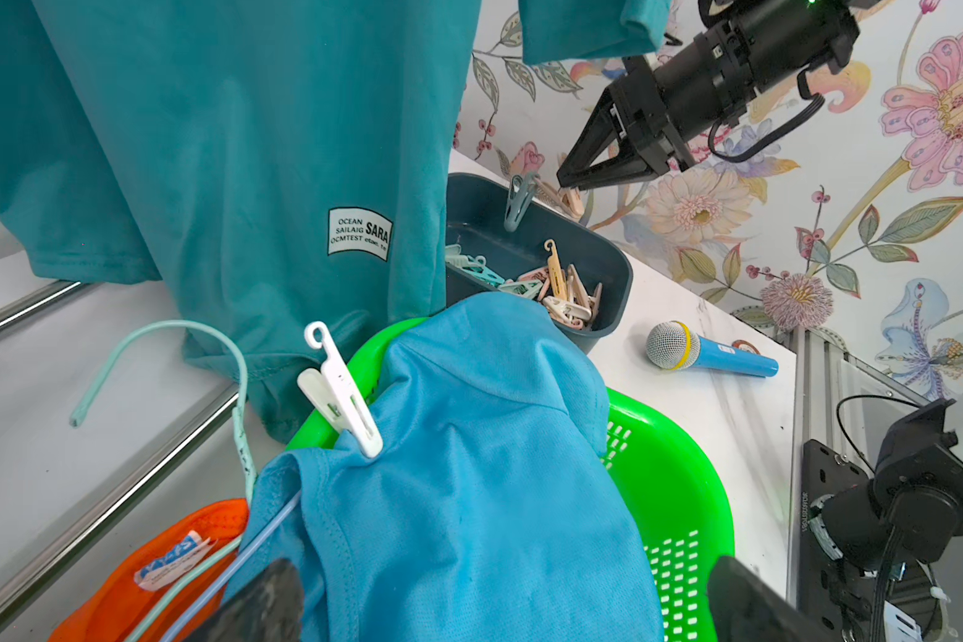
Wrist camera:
How far across, left or right, is the t-shirt at (464, 548) from the jaws?
Left 0.022 metres
Right or left: which way to slide the gripper toward the orange garment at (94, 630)?
Left
To aim straight at the orange garment, how far up or down in the gripper's own frame should the gripper travel?
Down 0.062 metres
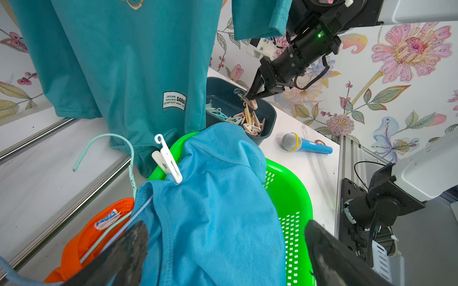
How far across, left or right, is the t-shirt at (121, 56) from the jaws?
Left 0.170 metres
Right or left: which way to slide the gripper toward the orange garment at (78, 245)?
Left
To aim straight at the t-shirt at (121, 56), how far up or down in the gripper's own frame should the gripper travel?
Up 0.084 metres
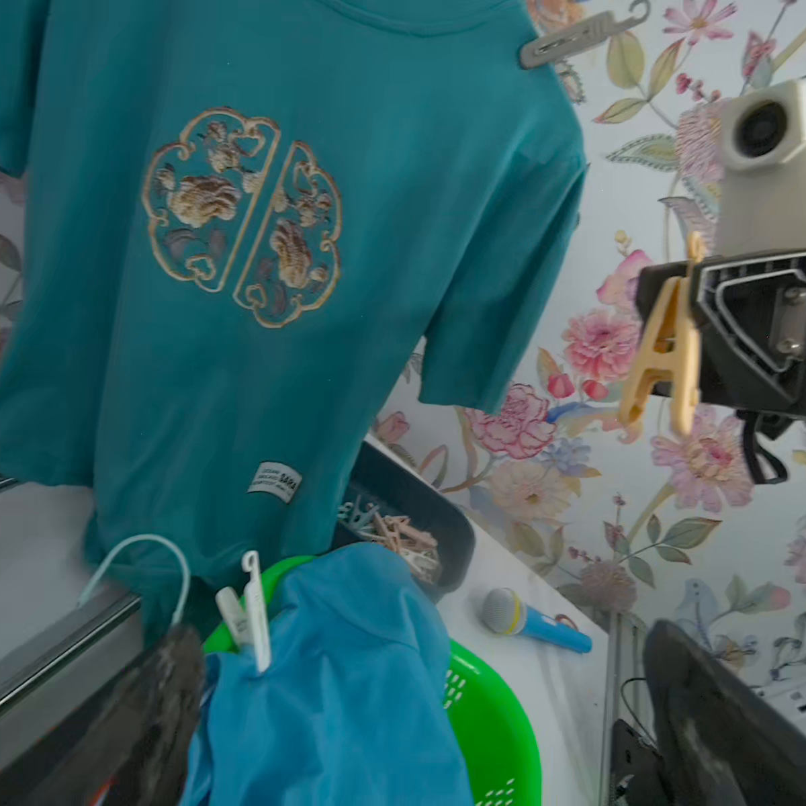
How far across, left or right, is the yellow clothespin at (666, 359) from the jaws?
Right 0.104 metres
Right or left: which way to slide the gripper toward the white clothespin at (254, 597)?
Left
To aim straight at the yellow clothespin at (666, 359), how far up or down in the gripper's own frame should the gripper travel?
Up 0.012 metres
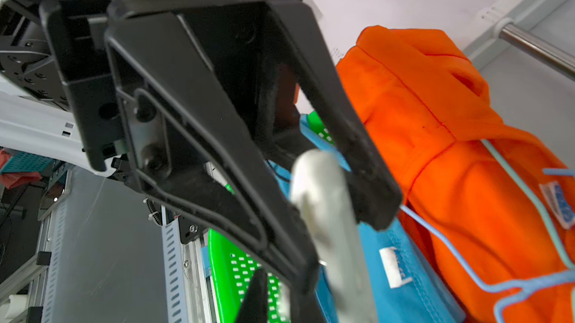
How far across, left or right, is the white clothespin at (346, 274) from the jaws?
Right 0.019 metres
Right or left: which way to slide the gripper toward the orange shirt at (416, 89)?
Right
To aim straight at the orange shirt, how far up or down in the gripper's own frame should the gripper travel?
Up 0.003 metres
